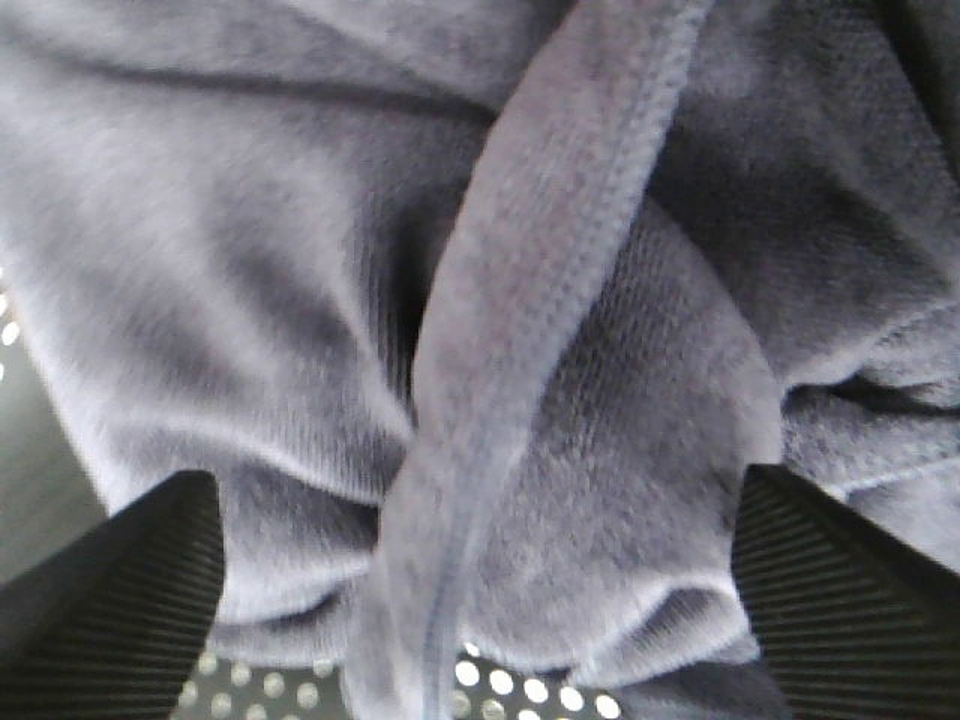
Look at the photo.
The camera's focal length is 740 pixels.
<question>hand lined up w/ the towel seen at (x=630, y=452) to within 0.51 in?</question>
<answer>nope</answer>
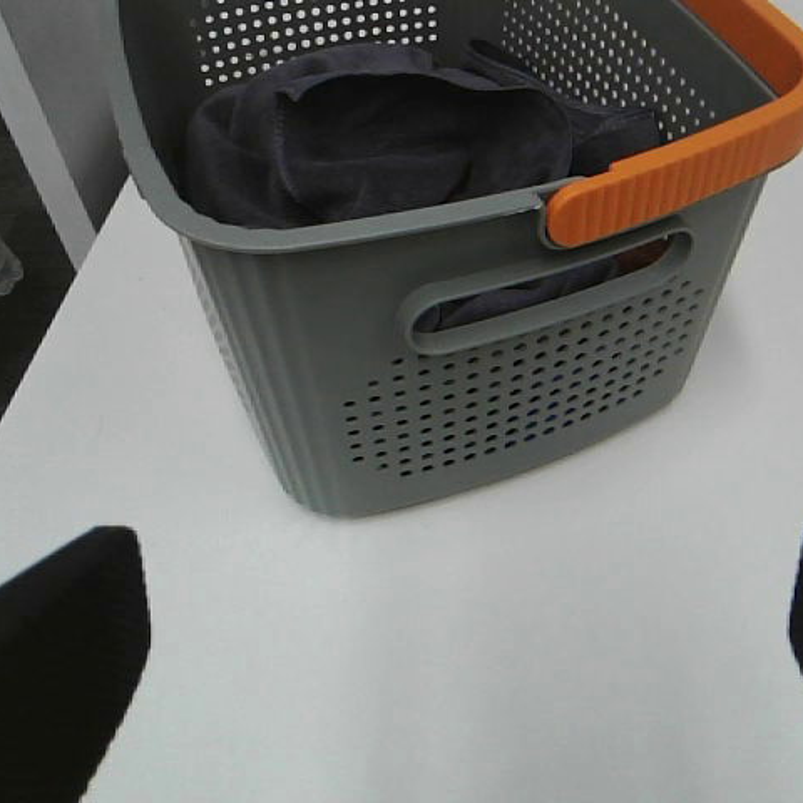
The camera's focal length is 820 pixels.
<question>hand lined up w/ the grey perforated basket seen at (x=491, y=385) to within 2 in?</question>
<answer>nope</answer>
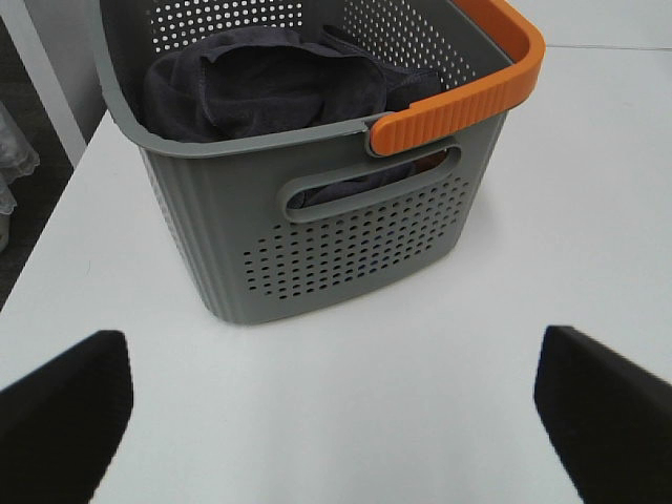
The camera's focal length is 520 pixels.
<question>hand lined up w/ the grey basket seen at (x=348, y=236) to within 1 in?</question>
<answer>nope</answer>
